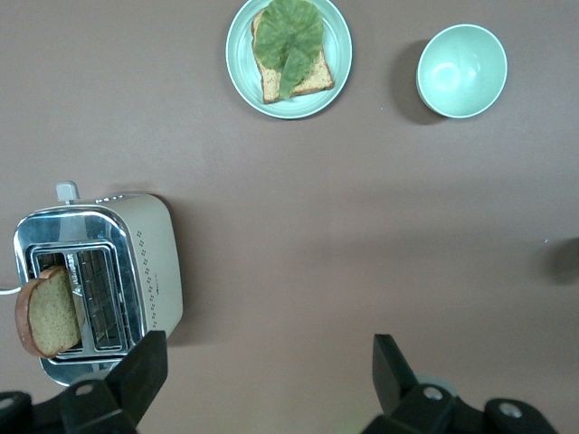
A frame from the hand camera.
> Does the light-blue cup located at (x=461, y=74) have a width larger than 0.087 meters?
yep
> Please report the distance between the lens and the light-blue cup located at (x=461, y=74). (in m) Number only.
0.566
